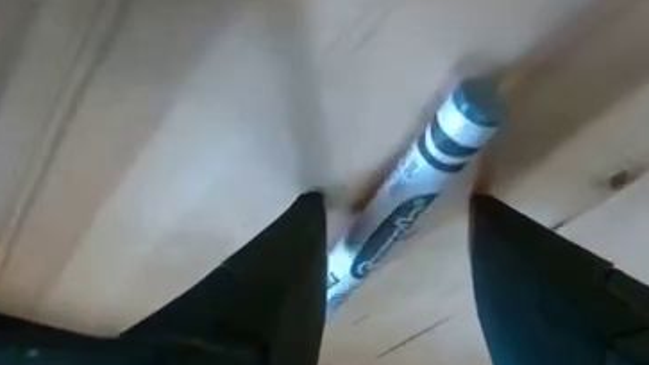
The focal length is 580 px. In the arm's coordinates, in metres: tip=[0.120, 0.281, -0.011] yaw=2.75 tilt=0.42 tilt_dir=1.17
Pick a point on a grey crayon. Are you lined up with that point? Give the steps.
Grey crayon: at (419, 181)
Spot straight below the gripper: (405, 225)
Error right in the image ≈ 0.001 m
Error up in the image ≈ 0.017 m
Image right, in the arm's axes = (cos(yaw), sin(yaw)) = (cos(2.75), sin(2.75)) = (-0.924, 0.382)
Image up, in the arm's axes = (-sin(yaw), cos(yaw)) = (-0.382, -0.924)
Move = error right × image right + error up × image up = 0.001 × (-0.924, 0.382) + 0.017 × (-0.382, -0.924) = (-0.007, -0.015) m
New position = tip + move = (0.120, 0.281) + (-0.007, -0.015) = (0.113, 0.266) m
Distance to move = √((-0.007)² + (-0.015)²) = 0.017 m
Lined up (within 0.02 m)? 0.017 < 0.02, so yes
